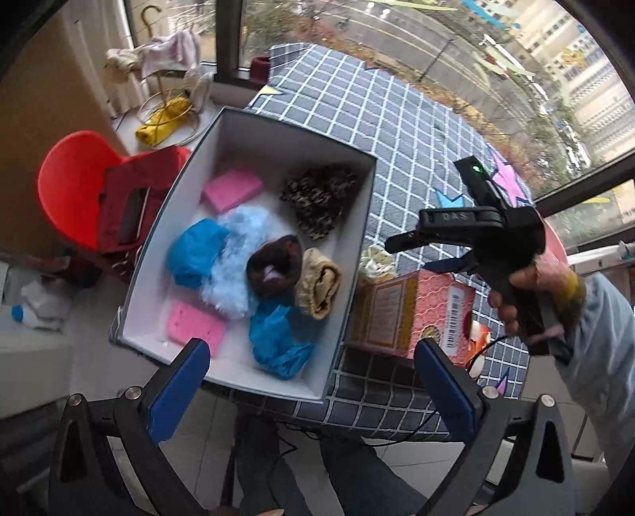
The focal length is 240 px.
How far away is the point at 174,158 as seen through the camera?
0.541 metres

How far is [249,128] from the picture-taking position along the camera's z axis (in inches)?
10.47

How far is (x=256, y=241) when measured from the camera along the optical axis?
272mm

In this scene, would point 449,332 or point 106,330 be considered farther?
point 106,330

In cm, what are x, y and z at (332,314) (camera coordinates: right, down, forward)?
(2.2, 4.7, 25.5)

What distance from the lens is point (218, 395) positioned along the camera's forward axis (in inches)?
10.35

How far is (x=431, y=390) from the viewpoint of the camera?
88 mm

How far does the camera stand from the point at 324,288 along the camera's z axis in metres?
0.251

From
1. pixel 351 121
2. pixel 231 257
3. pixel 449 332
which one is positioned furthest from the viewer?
pixel 351 121

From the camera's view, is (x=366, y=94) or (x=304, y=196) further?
(x=366, y=94)

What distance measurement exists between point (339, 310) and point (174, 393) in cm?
18.6

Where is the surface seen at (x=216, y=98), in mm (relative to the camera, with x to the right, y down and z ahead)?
(-468, -850, 915)

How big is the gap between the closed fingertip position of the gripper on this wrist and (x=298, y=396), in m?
0.110

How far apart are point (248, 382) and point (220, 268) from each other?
0.130m

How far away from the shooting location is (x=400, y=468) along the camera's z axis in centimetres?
84.0

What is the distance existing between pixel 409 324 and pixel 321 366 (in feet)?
0.329

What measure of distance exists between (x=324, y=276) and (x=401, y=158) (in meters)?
0.311

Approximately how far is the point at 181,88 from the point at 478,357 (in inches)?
54.27

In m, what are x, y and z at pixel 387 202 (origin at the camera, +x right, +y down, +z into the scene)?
(0.126, -0.112, 0.377)

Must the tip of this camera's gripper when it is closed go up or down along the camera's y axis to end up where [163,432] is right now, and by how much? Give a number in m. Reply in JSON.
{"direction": "down", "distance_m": 0.022}

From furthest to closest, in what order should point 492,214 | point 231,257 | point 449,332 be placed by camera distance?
1. point 231,257
2. point 449,332
3. point 492,214

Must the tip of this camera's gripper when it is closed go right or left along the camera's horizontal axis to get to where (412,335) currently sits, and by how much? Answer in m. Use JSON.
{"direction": "right", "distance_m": 0.083}

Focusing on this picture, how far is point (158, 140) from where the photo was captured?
81.2cm

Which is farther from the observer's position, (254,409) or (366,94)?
(366,94)

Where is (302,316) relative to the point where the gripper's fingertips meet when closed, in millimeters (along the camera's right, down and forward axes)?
(-11, 19, 158)

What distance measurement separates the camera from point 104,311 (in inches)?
27.22

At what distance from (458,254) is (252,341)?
0.386 metres
